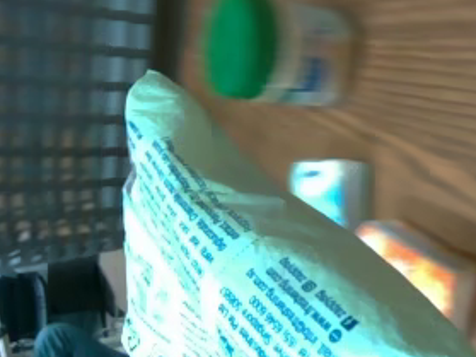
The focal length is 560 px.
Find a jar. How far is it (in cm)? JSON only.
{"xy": [277, 48], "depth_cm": 32.8}
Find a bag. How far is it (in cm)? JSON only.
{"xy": [277, 318], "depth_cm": 7.8}
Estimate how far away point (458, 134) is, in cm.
30.2
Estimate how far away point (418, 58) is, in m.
0.32
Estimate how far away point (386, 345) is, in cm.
7.0
